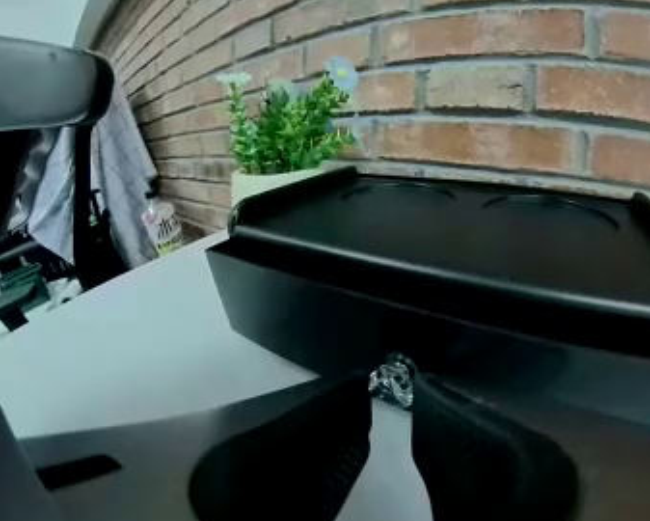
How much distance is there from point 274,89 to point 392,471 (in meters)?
0.362

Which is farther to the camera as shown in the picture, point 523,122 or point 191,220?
point 191,220

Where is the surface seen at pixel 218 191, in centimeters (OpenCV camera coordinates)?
(-26.8, -16.4, 71.3)

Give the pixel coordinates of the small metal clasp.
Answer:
(390, 381)

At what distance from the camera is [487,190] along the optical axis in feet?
0.625

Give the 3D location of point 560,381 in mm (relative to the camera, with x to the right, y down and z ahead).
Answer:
(99, 57, 97)

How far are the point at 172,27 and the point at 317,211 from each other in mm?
820

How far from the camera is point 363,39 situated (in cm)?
31.3

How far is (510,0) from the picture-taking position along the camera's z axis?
0.606ft

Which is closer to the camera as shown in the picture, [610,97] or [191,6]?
[610,97]

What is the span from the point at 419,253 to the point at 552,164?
0.239 m

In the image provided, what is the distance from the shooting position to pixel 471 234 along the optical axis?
0.131 metres

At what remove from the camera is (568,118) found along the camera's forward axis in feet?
0.663

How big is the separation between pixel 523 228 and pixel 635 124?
0.221 m

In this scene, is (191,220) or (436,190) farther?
(191,220)

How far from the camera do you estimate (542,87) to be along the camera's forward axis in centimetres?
20.6

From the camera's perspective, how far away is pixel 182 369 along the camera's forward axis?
0.185 metres

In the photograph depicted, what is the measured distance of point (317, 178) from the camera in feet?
0.752
